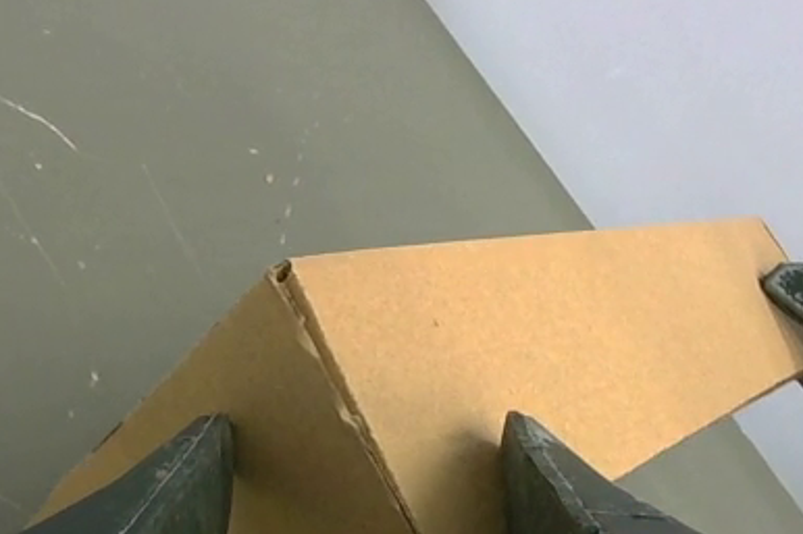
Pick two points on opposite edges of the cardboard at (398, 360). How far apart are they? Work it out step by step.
True size ≈ 5.4 cm
Edge pixels: (332, 256), (500, 519)
Apparent size = √((500 - 332)² + (519 - 256)²) = 312 px
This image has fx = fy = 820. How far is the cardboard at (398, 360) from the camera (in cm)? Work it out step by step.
Distance from the camera = focal length · true size / apparent size = 820 · 5.4 / 312 = 14.2 cm
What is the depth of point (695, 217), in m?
0.687
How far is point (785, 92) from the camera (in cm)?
62.4
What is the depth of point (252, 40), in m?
0.513
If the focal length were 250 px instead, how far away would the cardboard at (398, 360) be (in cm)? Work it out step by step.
Distance from the camera = focal length · true size / apparent size = 250 · 5.4 / 312 = 4.3 cm
